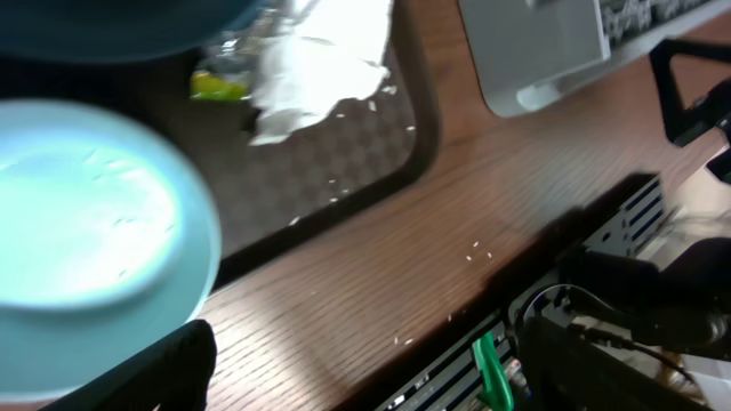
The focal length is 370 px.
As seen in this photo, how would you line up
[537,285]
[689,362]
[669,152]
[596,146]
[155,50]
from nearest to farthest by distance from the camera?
1. [155,50]
2. [689,362]
3. [537,285]
4. [596,146]
5. [669,152]

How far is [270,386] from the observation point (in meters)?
0.245

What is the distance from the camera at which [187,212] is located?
0.191m

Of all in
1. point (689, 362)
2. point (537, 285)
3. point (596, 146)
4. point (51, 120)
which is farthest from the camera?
point (596, 146)

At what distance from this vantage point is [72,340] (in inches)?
6.92

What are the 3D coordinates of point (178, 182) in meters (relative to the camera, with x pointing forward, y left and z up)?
(0.186, 0.095, 0.012)

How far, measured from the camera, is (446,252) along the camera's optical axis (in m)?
0.312

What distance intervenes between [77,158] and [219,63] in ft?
0.275

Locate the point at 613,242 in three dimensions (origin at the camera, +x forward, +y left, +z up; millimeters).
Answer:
(400, -267, -40)

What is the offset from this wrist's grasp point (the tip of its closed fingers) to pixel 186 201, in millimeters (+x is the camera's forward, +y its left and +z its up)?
(94, 92, 36)

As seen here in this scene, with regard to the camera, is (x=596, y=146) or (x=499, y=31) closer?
(x=499, y=31)

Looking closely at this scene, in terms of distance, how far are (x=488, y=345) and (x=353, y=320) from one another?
124 mm

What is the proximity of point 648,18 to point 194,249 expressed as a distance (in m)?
0.489

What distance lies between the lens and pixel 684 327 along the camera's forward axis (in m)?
0.262

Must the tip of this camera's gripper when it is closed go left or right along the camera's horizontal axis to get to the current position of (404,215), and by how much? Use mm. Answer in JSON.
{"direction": "right", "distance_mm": 29}

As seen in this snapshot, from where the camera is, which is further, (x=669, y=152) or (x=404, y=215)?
(x=669, y=152)

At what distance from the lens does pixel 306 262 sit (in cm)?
25.1

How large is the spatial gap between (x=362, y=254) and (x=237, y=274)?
8.9 centimetres

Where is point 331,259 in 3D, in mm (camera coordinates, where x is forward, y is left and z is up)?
(260, 25, -37)

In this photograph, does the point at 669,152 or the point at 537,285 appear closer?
the point at 537,285

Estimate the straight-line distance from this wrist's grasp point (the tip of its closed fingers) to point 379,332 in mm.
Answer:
200

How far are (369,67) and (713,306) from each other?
27.8cm

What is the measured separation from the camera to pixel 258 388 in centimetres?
24.1

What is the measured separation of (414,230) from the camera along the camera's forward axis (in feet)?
0.962

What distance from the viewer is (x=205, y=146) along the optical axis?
0.213 m

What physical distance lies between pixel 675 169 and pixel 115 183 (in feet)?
2.106

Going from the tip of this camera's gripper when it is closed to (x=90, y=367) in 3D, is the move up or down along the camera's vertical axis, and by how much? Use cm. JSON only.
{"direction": "down", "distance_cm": 4.0}
